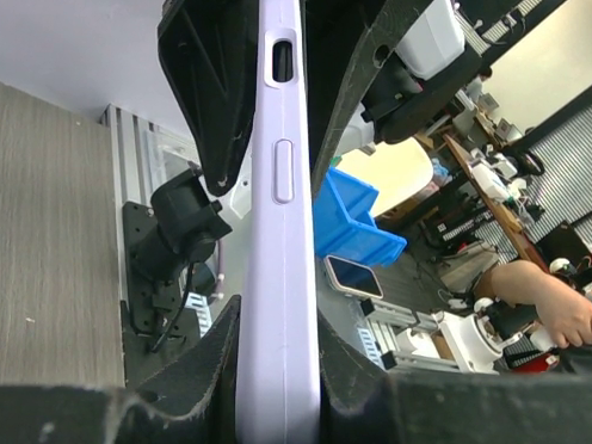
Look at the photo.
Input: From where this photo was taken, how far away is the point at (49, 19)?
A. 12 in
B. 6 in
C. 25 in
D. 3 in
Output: C. 25 in
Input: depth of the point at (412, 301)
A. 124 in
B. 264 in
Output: A. 124 in
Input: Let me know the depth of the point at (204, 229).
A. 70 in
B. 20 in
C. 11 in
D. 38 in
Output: B. 20 in
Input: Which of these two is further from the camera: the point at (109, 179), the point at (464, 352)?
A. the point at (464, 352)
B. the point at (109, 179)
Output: A. the point at (464, 352)
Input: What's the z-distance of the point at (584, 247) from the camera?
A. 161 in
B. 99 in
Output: B. 99 in
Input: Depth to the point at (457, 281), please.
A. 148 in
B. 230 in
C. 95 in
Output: A. 148 in
